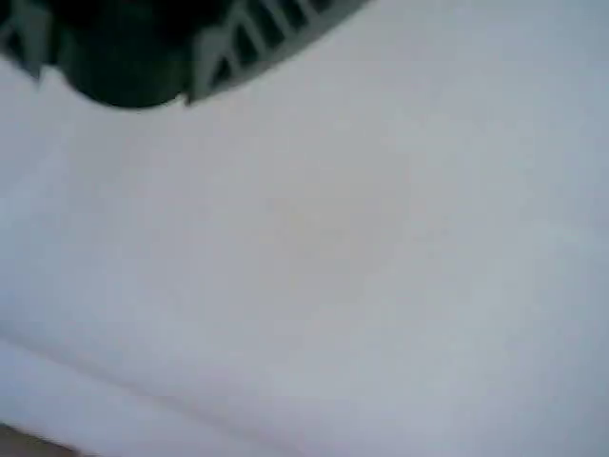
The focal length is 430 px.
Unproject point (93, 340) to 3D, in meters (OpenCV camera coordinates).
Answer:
(-0.093, 0.047, 0.181)

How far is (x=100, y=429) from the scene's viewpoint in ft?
0.570

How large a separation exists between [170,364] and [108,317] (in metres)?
0.034

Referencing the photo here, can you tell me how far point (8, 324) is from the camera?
0.597 ft

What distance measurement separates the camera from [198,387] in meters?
0.178

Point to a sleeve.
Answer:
(125, 71)

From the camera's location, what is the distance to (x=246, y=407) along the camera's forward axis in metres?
0.177

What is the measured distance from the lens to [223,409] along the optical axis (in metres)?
0.176

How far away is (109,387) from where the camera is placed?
177mm

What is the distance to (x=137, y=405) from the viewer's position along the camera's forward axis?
176 millimetres

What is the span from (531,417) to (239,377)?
0.122 metres

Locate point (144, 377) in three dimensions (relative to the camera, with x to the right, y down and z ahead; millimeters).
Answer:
(-71, 62, 178)

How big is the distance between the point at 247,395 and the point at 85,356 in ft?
0.229

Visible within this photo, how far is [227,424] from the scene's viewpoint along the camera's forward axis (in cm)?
17.5
